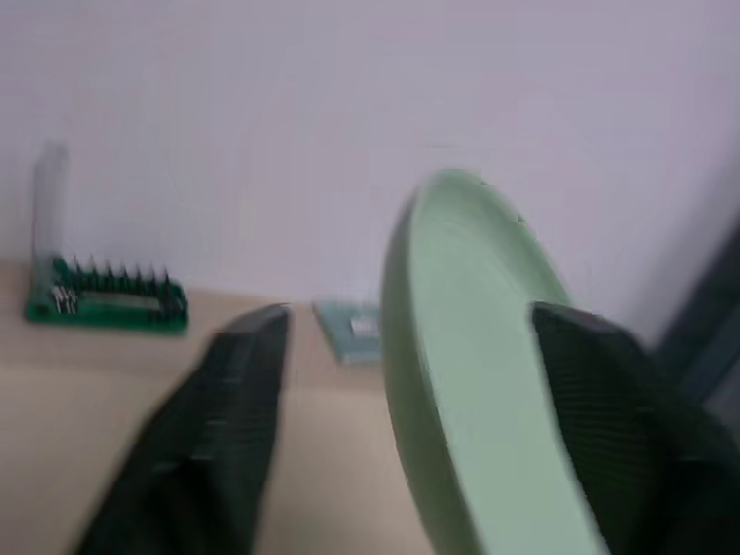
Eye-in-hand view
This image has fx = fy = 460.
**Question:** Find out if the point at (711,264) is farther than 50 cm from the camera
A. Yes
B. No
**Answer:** A.

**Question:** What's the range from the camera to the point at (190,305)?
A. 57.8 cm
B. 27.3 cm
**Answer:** A.

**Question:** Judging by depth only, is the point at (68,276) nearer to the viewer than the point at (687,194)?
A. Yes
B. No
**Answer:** A.

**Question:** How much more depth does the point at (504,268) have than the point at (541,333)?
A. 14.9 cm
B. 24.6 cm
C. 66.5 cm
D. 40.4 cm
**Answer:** A.

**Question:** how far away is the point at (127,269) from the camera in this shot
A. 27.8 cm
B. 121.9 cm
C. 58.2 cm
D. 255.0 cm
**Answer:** C.

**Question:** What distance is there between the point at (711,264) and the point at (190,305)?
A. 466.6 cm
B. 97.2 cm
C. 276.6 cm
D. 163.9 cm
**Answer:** B.

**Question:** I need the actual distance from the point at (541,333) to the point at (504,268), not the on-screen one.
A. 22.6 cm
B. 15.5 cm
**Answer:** B.

